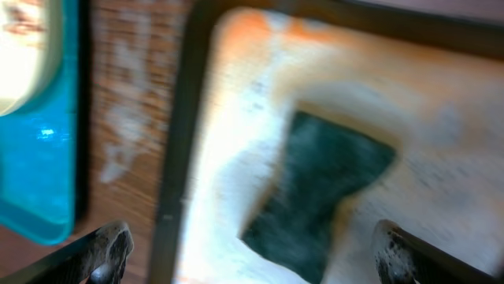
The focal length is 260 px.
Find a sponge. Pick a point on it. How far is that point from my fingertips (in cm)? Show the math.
Where the fingertips would meet: pixel (249, 235), depth ≈ 9.5 cm
Sponge: pixel (323, 193), depth ≈ 13.9 cm
Ahead = object depth - fingertip depth = 13.9 - 9.5 = 4.4 cm
Right of the fingertips ≈ 4.0 cm
Down from the fingertips ≈ -0.6 cm
Total distance = √(ahead² + right² + down²) = √(4.4² + 4.0² + (-0.6)²) = 6.0 cm
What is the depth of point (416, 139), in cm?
12.6
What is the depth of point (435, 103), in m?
0.120
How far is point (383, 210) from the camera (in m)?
0.139
